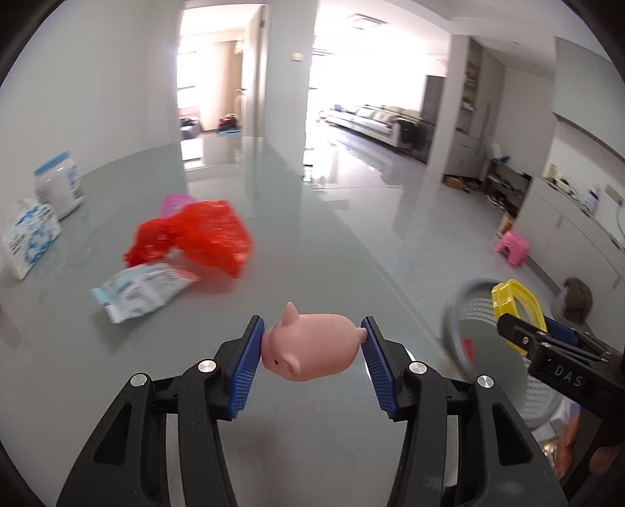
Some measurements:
Which is closer: the spot at pixel (425, 285), the spot at pixel (490, 138)? Tell me briefly.

the spot at pixel (425, 285)

Estimate the real-world distance between the spot at pixel (293, 428) and the spot at pixel (490, 138). No need to be exact. Tell me briefly.

Estimated: 4.42 m.

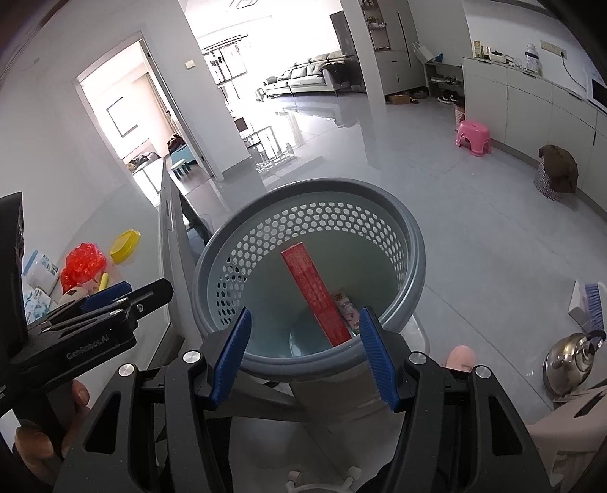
Which is closer: the spot at pixel (345, 230), the spot at pixel (431, 323)? Tell me briefly.

the spot at pixel (345, 230)

Estimate the real-world distance between the spot at pixel (457, 226) and the spot at pixel (431, 323). No need to be exact. Tell me briefly.

Estimated: 0.59 m.

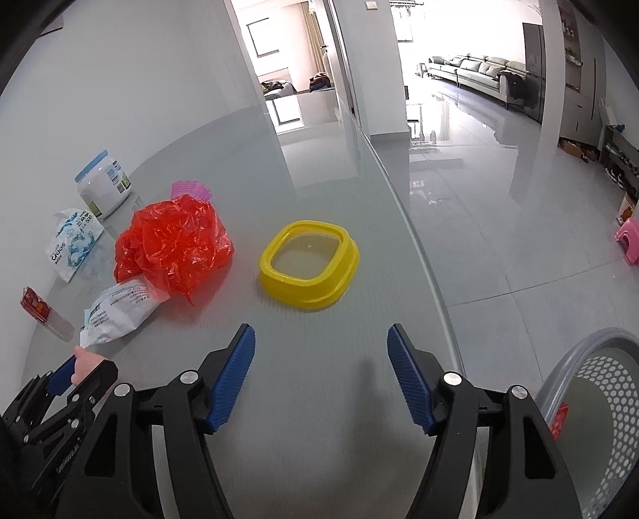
Which is closer: the spot at pixel (275, 339), the spot at pixel (406, 378)? Tell me briefly.

the spot at pixel (406, 378)

Estimate the real-world distance between the spot at pixel (406, 378) and the spot at pixel (359, 357). No need to be exact. Tell me briefly.

Estimated: 0.06 m.

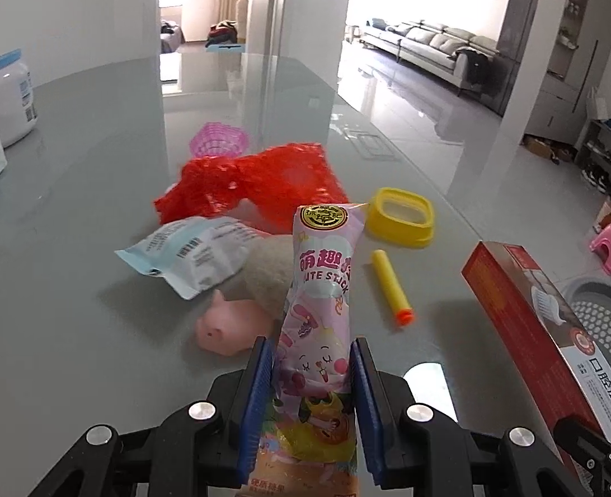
Which is closer: the spot at pixel (375, 321), the spot at pixel (456, 2)? Tell me briefly.

the spot at pixel (375, 321)

Estimate the real-world distance between the spot at pixel (125, 44) and the spot at pixel (375, 321). No need to be exact. Tell me briefly.

Estimated: 2.20 m.

